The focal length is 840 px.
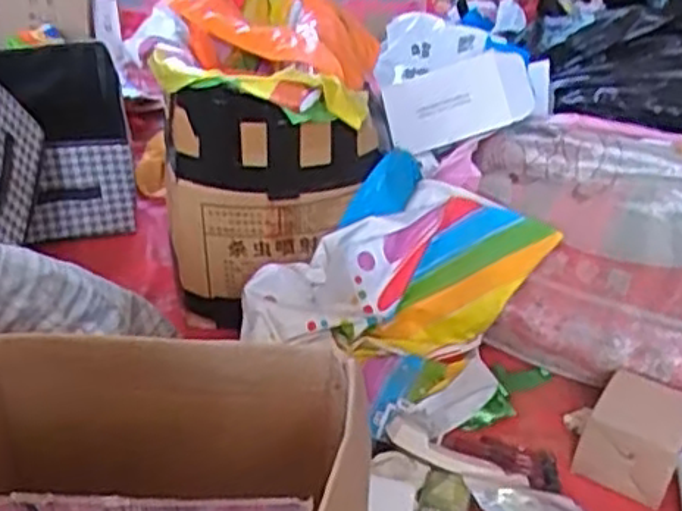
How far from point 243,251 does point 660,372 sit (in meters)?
0.589

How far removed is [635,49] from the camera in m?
1.659

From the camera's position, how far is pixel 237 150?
1131 millimetres

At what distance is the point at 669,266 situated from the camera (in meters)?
1.134

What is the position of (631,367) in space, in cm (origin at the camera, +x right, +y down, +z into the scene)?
(38.3, 14.9, 113.0)

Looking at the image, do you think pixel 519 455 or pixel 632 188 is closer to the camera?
pixel 519 455

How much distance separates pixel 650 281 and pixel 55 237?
1.024m

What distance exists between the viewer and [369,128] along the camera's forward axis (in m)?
1.167

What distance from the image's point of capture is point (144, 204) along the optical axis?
1652mm

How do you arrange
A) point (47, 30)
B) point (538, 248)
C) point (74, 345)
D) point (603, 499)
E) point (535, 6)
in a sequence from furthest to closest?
point (535, 6)
point (47, 30)
point (538, 248)
point (603, 499)
point (74, 345)

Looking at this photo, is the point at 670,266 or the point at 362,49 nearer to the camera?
the point at 670,266

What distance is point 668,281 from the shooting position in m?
1.130

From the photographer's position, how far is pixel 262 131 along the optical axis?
1.088m

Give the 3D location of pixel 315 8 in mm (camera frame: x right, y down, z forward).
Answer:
(-42, -399, 1352)

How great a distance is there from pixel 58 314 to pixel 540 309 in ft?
2.093

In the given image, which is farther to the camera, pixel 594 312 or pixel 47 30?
pixel 47 30

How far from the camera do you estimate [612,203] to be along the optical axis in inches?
48.46

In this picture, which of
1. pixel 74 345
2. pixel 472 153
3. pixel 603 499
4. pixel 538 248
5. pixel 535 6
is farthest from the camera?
pixel 535 6

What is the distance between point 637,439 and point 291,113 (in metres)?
0.587

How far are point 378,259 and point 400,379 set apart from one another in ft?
0.607

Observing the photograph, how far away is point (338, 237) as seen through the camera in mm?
1197

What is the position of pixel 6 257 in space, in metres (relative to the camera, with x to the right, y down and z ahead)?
(-0.400, 0.003, 0.989)

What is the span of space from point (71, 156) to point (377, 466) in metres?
0.847
